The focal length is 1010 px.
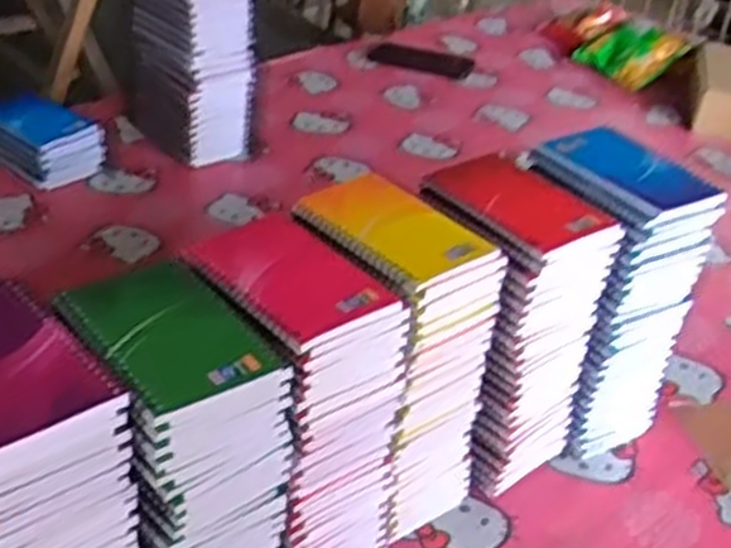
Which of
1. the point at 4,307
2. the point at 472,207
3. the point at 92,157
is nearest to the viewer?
the point at 4,307

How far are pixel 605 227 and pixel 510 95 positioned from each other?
0.932m

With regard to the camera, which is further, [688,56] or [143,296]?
[688,56]

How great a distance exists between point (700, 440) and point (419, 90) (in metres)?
0.820

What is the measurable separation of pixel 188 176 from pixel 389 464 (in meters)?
0.680

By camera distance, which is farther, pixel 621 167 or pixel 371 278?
pixel 621 167

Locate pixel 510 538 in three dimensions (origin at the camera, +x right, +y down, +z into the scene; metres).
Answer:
(0.115, 0.210, 0.801)

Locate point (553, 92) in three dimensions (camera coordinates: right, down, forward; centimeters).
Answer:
(30.0, -29.0, 161.8)

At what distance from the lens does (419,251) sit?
0.684 m

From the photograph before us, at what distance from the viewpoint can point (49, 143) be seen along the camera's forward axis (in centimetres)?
119.1

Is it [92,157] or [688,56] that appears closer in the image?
[92,157]

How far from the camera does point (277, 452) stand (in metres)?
0.620

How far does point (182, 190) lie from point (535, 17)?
1.091 meters

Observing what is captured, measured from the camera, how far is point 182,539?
58.6cm

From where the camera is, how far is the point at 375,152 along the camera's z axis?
140.2 cm

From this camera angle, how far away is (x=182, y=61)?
4.014 feet

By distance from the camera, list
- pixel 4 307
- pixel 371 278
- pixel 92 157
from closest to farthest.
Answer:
pixel 4 307
pixel 371 278
pixel 92 157

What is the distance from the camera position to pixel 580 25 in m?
1.800

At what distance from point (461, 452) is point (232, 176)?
636 mm

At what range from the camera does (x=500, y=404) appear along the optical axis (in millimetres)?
791

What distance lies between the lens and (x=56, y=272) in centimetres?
108.8

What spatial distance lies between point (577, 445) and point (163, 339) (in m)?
0.451

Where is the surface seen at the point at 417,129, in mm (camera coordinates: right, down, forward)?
(74, -206, 1438)
